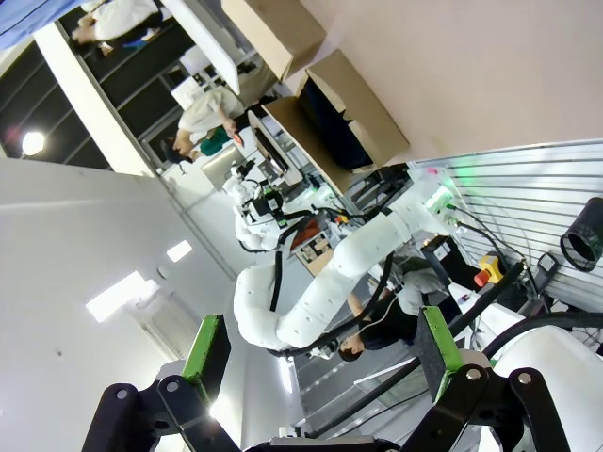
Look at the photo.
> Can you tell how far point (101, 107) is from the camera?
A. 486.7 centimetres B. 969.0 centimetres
A
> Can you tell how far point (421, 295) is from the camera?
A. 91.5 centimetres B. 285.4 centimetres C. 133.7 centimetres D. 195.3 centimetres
B
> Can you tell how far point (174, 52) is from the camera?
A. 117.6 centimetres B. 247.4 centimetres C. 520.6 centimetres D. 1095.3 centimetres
C
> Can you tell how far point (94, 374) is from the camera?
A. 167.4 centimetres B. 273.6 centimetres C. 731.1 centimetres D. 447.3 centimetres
A
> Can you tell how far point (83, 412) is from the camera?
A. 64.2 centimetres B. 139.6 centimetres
B
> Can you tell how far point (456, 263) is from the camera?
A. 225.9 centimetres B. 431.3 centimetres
A
